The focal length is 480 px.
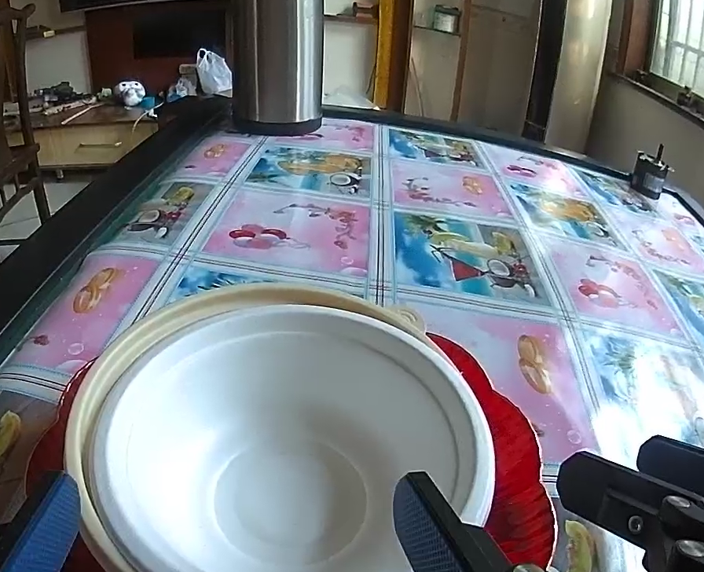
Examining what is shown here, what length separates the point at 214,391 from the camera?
0.18 metres

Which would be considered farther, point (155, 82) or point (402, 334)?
point (155, 82)

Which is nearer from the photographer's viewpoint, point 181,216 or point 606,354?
point 606,354

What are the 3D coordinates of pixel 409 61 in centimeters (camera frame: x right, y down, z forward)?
(32.8, -108.9, 219.1)

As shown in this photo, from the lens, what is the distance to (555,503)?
0.706 ft

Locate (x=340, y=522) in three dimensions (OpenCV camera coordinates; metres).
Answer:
(-0.001, 0.086, 0.165)

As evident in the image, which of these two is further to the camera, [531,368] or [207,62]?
[207,62]

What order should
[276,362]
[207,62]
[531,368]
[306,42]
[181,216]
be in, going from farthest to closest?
1. [207,62]
2. [306,42]
3. [181,216]
4. [531,368]
5. [276,362]

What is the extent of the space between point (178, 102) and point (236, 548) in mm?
2271

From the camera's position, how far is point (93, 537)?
105 millimetres

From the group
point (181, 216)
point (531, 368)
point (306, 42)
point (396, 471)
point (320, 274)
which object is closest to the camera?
point (396, 471)

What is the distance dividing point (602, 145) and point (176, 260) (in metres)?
2.18

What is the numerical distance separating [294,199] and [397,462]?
12.54 inches

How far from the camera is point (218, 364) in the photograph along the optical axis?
0.18 metres

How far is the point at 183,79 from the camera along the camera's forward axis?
2.23m

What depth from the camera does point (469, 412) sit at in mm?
162

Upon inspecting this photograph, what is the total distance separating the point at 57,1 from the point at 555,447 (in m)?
2.93

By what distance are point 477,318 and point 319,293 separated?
0.16 meters

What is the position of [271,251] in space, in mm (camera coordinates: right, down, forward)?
(-61, -26, 368)

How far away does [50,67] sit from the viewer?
2.22 meters

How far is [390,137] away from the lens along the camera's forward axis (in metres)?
0.66

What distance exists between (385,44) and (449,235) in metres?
2.08

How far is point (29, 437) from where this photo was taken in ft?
0.64
